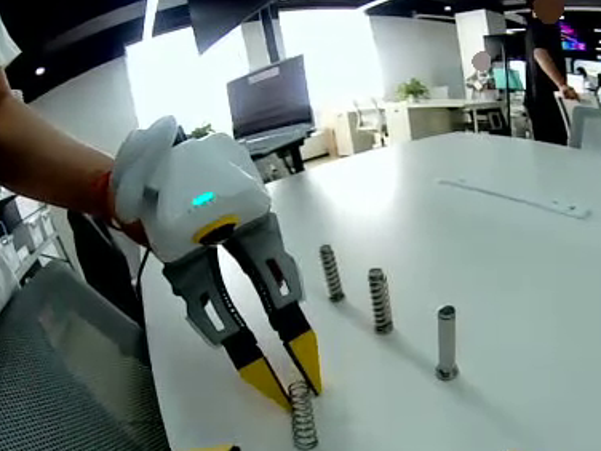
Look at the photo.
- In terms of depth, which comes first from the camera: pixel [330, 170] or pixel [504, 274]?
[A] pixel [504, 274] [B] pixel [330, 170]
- A
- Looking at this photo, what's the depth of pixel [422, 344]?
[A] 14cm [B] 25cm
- B
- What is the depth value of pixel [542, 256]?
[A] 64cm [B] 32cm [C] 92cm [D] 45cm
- B
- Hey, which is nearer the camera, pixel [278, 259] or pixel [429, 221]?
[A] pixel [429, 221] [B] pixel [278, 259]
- B
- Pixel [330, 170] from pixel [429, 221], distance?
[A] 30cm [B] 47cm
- B
